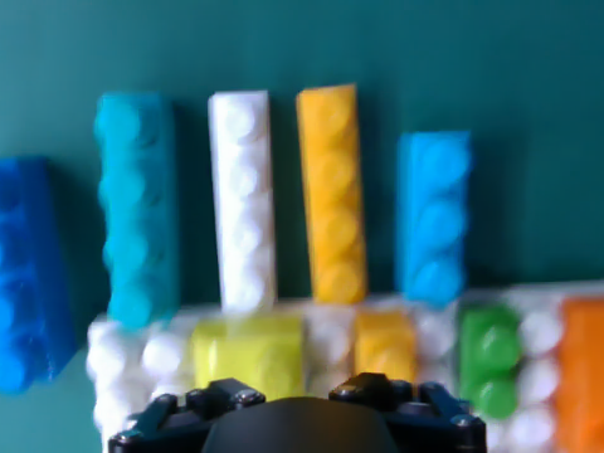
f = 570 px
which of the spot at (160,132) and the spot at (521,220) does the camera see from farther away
spot at (521,220)
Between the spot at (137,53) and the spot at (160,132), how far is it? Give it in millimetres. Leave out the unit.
61
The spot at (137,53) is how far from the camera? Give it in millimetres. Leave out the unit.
342
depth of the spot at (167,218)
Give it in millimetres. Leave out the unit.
331
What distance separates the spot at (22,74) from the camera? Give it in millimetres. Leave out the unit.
342
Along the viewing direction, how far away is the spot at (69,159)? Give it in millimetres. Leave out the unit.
352
